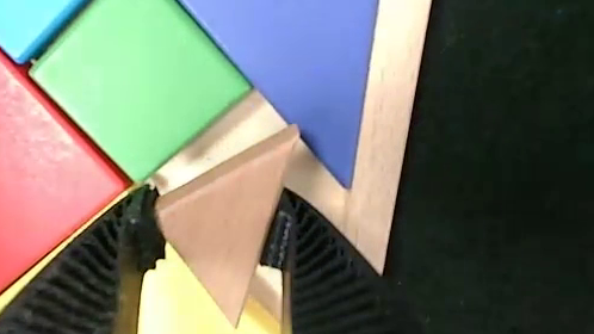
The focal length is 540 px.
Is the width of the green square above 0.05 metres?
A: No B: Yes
A
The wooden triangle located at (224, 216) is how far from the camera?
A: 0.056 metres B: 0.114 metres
B
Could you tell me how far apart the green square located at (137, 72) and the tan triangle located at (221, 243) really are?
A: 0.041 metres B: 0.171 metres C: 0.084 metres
A
